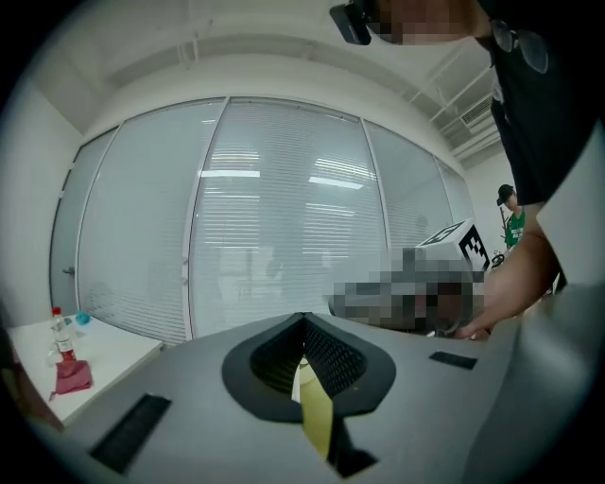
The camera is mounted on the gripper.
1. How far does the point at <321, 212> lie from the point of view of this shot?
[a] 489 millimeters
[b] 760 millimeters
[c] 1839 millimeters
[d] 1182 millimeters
[b] 760 millimeters
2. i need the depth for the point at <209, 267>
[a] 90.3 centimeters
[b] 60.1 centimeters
[b] 60.1 centimeters
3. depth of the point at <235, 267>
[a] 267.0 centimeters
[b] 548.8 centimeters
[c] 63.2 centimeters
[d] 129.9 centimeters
[c] 63.2 centimeters
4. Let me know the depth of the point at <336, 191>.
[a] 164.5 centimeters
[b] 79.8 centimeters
[b] 79.8 centimeters
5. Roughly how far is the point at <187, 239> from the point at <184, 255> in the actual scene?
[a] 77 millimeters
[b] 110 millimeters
[a] 77 millimeters
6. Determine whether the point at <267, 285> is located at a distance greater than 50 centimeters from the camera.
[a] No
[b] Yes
[b] Yes
